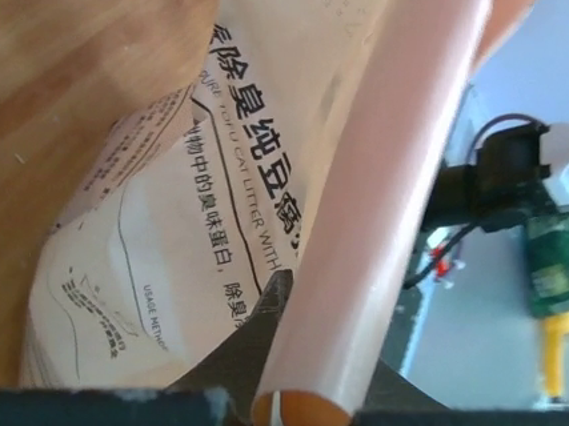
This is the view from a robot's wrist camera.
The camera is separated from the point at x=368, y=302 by 0.072 metres.
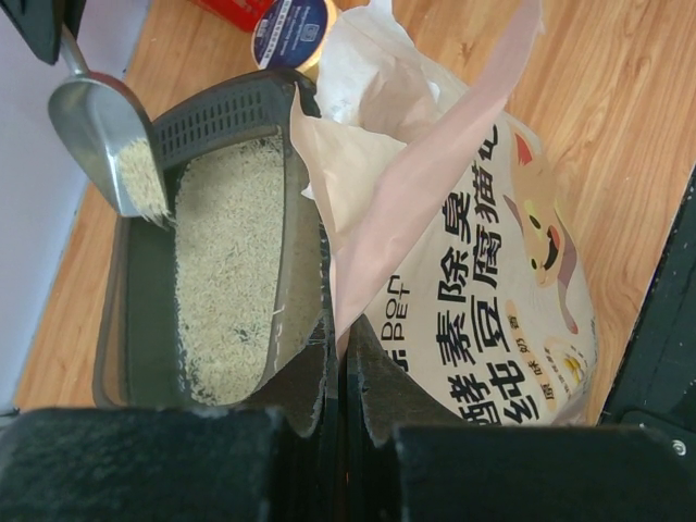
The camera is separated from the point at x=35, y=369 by 0.685 metres.
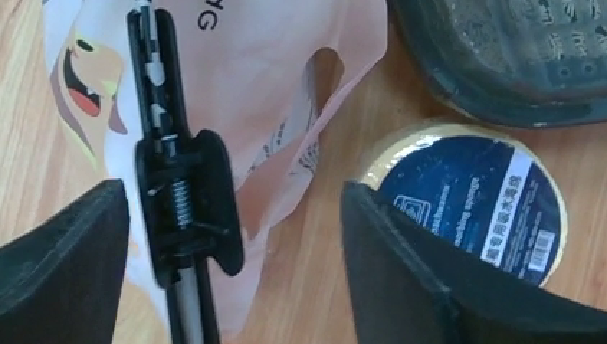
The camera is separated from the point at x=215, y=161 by 0.159 metres.
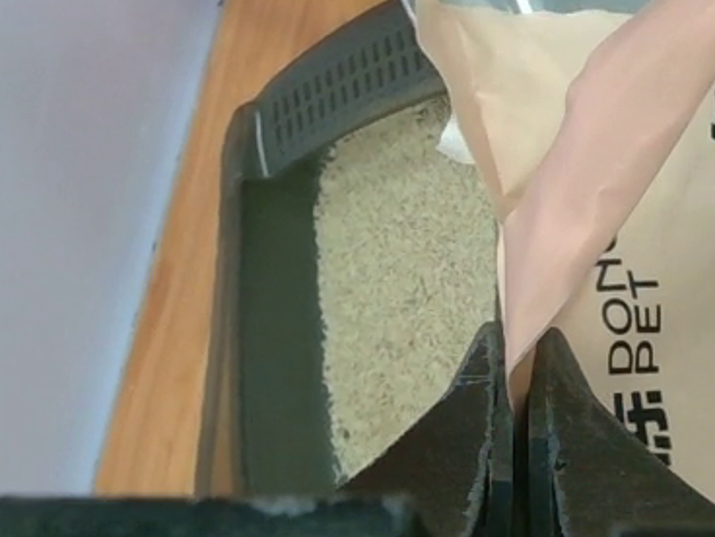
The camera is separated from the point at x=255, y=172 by 0.565 metres.
